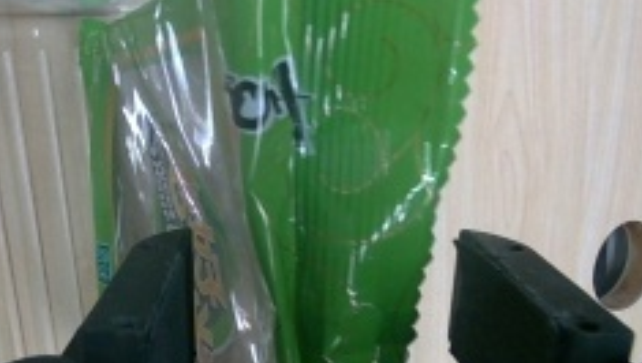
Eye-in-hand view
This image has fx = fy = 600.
From the camera's viewpoint, the farther of the surface at (239, 55) and the surface at (94, 61) is the surface at (94, 61).
From the camera's viewpoint, the farther of the surface at (487, 31) and the surface at (318, 146) is the surface at (487, 31).
From the camera's viewpoint, the farther of the surface at (509, 9) and the surface at (244, 200) is the surface at (509, 9).
